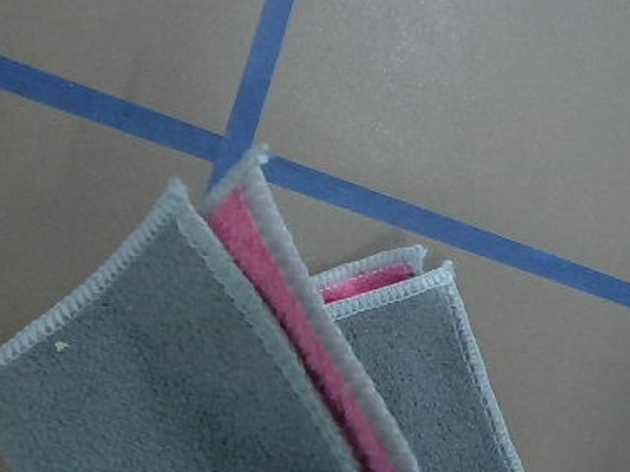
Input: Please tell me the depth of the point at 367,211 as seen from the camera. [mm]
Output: 282 mm
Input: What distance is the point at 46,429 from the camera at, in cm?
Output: 23.2 cm
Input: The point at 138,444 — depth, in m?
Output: 0.230 m
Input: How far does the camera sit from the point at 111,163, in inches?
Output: 10.2 in
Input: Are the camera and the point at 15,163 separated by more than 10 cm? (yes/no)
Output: yes
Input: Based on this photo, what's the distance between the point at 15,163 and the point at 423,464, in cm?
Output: 16.3 cm
